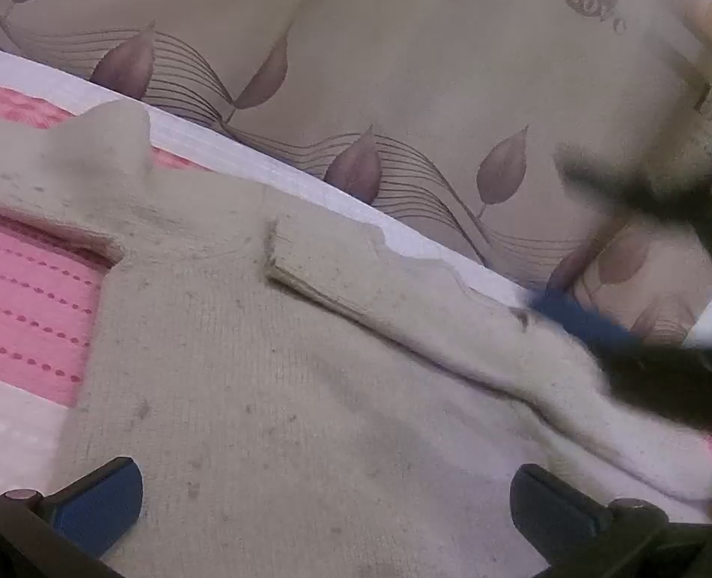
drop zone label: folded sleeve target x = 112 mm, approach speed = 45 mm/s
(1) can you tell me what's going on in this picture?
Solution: a cream knit sweater is laid out on a surface with pink and white coverings, and one of its sleeves is folded across the front. dark gripper parts with blue pads show at the bottom corners, and another blurry dark and blue thing is on the right. behind it all is a brownish surface with a leaf pattern.
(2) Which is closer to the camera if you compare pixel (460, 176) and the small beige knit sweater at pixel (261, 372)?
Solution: The small beige knit sweater at pixel (261, 372) is in front.
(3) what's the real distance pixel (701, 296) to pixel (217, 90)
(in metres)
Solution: It's about 0.664 metres.
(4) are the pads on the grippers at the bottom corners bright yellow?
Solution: no, they're blue
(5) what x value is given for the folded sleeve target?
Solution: the folded sleeve target is at x = 112 mm.
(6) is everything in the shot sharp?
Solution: no, the right side is blurry
